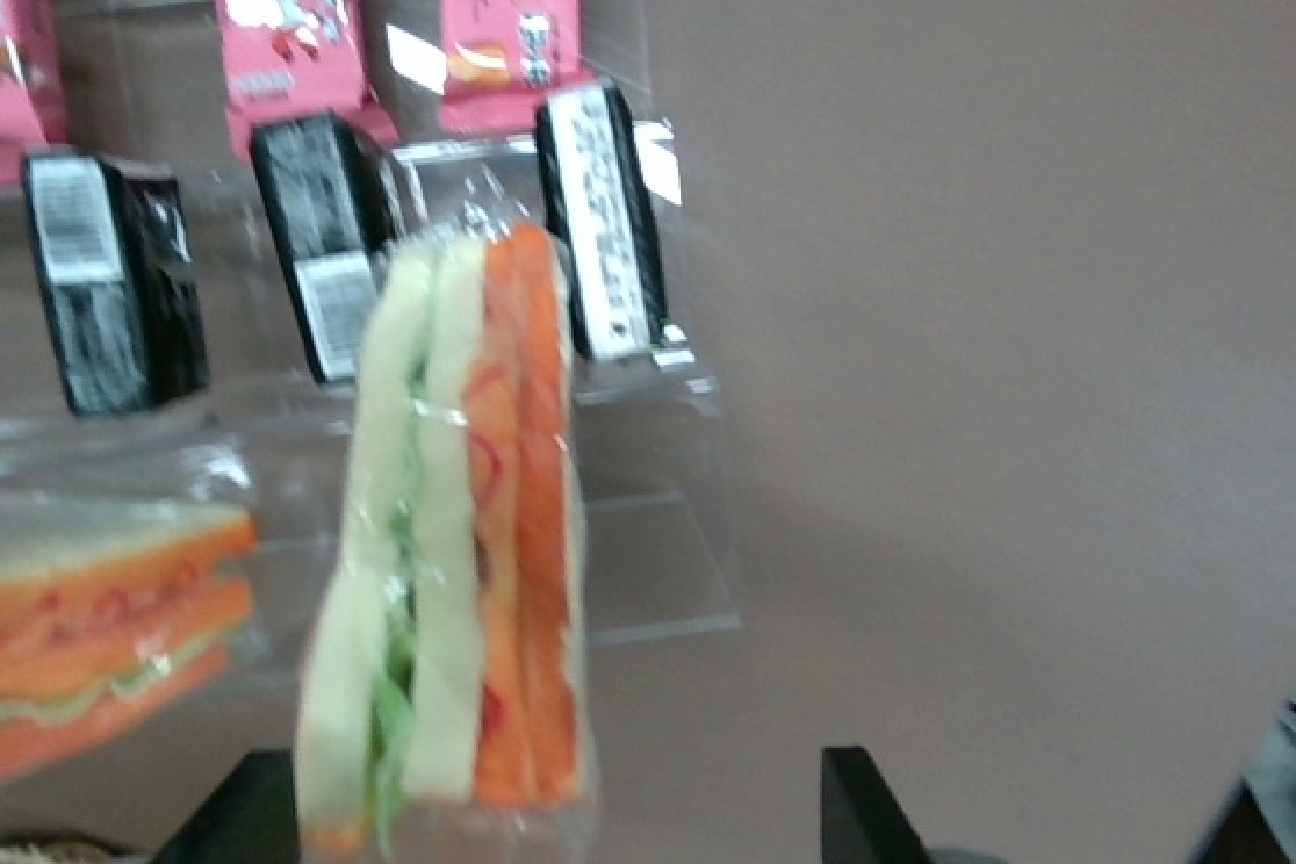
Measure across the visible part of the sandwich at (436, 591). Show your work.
Real size ≈ 5.1 cm
Opposite edges: (329, 588), (584, 596)
Size in the image = sqrt((584 - 329)^2 + (596 - 588)^2) = 255 px
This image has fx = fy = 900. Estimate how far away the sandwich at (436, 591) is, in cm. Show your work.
Depth = focal length * real size / size in the image = 900 * 5.1 / 255 = 18.0 cm
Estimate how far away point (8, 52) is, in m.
0.304
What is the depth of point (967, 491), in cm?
41.8
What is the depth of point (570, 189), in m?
0.249
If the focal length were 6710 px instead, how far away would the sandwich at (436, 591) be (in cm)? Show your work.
Depth = focal length * real size / size in the image = 6710 * 5.1 / 255 = 134.2 cm
